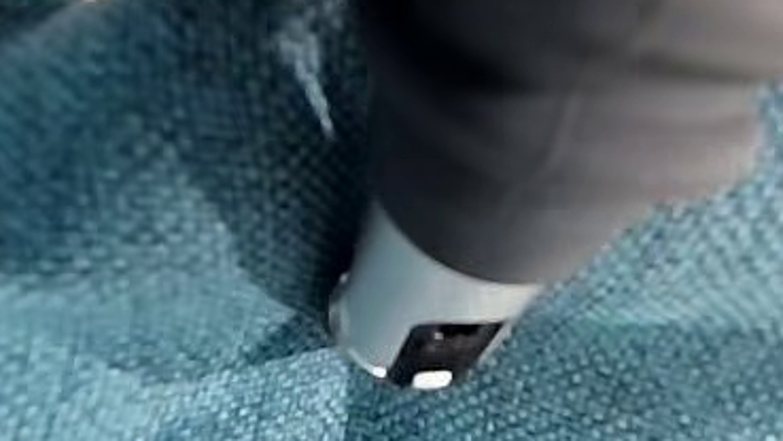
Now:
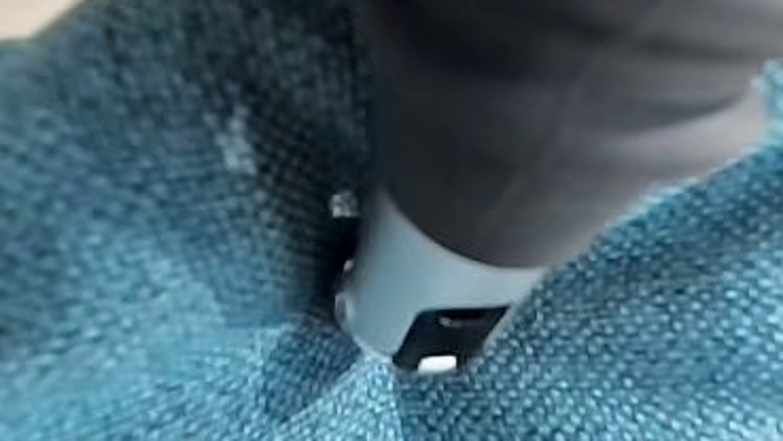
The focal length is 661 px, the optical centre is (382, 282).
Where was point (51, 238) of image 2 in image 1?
[71, 162]
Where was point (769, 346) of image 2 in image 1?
out of view
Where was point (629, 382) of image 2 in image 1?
out of view
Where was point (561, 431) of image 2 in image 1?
out of view
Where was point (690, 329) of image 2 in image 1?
out of view
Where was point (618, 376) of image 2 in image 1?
out of view
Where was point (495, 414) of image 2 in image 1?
out of view
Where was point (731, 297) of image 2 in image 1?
out of view
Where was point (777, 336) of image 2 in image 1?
out of view
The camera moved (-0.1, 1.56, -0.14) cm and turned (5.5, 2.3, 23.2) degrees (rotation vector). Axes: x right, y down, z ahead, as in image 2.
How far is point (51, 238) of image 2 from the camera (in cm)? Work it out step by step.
In image 1: (71, 162)
Lens distortion: small
With the camera's turn undone = (71, 162) rotated by (-5.5, -2.3, -23.2) degrees = (30, 362)
Shift in y = 362 - 238 = 124 px
Pixels from centre = 362 - 282 = 80 px
Depth = (focal length * move down - pixels from centre * move ahead) / shift = (661 * 1.56 - 80 * (-0.14)) / 124 = (1031.16 - (-11.2)) / 124 = 1042.36 / 124 = 8.4 cm
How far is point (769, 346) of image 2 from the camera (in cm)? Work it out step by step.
In image 1: out of view, so can't triangulate
Depth by eye ≈ 11.2 cm
